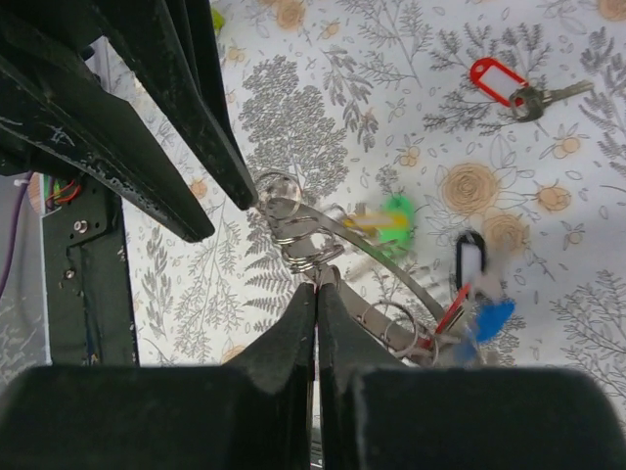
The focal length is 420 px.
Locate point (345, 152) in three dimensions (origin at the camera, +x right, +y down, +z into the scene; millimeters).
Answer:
(27, -69, 354)

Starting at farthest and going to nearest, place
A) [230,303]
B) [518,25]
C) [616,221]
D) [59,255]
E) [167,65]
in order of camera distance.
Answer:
[59,255] > [230,303] > [518,25] > [616,221] > [167,65]

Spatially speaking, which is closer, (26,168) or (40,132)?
(40,132)

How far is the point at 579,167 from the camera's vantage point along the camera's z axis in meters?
0.280

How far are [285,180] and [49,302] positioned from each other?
313 millimetres

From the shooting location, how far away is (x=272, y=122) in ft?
1.278

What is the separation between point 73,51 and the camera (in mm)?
140

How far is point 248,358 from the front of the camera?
0.267ft

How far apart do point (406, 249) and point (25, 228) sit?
0.463 meters

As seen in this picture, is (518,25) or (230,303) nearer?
(518,25)

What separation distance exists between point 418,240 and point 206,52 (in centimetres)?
21.9

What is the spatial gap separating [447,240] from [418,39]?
0.167 metres

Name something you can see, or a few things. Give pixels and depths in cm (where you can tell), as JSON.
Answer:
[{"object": "green tag", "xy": [396, 232], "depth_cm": 32.5}, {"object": "blue tag", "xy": [491, 318], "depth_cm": 28.5}, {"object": "black tag", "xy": [469, 262], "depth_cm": 29.8}, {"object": "keyring", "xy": [405, 278]}]

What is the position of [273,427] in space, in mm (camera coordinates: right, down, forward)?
(-5, 22, 48)

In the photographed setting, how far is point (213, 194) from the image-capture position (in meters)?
0.405

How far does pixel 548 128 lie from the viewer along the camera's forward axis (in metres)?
0.292

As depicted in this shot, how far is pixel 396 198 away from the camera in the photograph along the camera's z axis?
330mm

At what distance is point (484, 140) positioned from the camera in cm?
30.9
